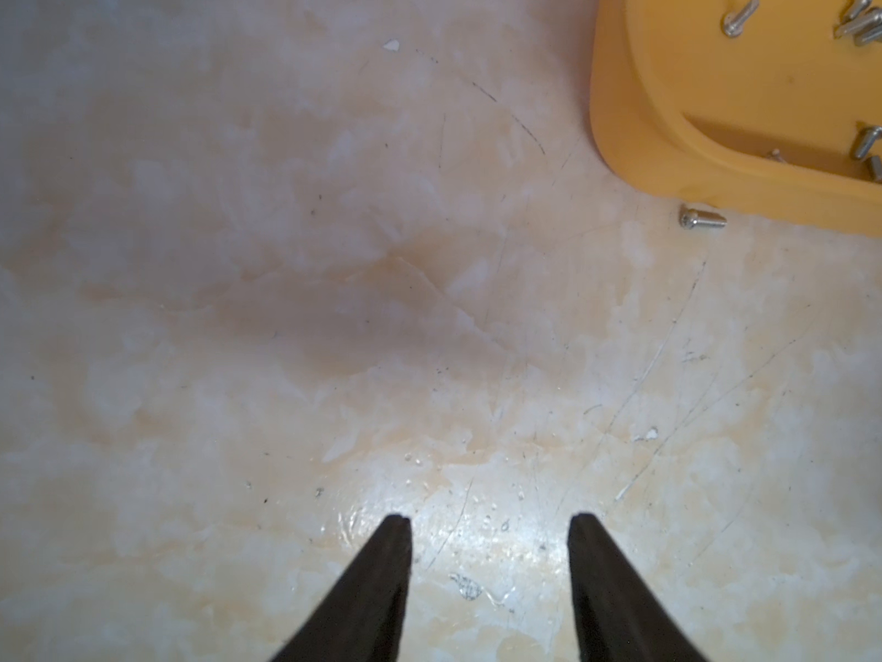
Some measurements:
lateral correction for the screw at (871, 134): Right
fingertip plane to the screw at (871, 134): 0.160 m
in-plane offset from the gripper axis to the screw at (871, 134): Right by 0.209 m, up by 0.085 m
